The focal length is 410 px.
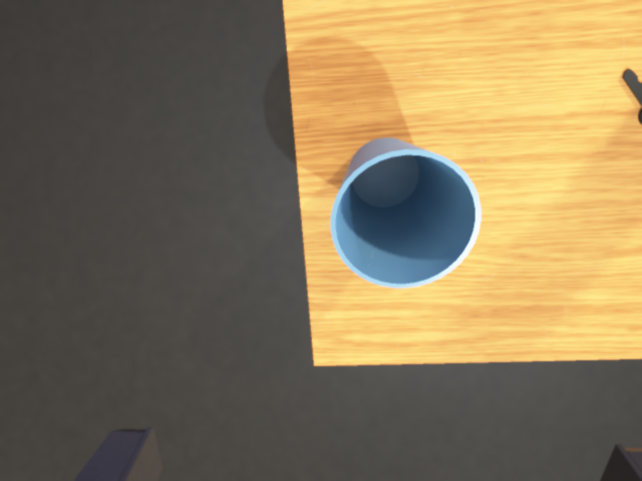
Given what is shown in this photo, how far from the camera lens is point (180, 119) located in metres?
0.330

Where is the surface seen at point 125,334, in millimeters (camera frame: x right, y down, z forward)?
(-202, 97, 421)

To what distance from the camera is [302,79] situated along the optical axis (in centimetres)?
31.4

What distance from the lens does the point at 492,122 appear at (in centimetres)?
32.2

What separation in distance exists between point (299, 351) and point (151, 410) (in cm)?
19.3

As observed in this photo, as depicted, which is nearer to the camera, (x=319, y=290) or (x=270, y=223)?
(x=270, y=223)

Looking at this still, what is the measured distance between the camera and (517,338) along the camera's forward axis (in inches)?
15.96

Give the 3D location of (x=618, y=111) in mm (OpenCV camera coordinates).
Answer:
(231, -100, 315)

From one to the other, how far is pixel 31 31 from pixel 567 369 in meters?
0.567

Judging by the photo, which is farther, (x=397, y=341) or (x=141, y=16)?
(x=397, y=341)

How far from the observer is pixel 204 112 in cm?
32.7

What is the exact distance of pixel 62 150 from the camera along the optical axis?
0.344m

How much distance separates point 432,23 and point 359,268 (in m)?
0.188

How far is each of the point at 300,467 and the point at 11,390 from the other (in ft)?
1.130

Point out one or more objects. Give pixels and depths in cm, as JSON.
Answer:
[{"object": "cup", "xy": [403, 214], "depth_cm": 33.0}]

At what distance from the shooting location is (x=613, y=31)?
11.54 inches

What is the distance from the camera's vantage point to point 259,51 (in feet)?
1.008

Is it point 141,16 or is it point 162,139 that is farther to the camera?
point 162,139
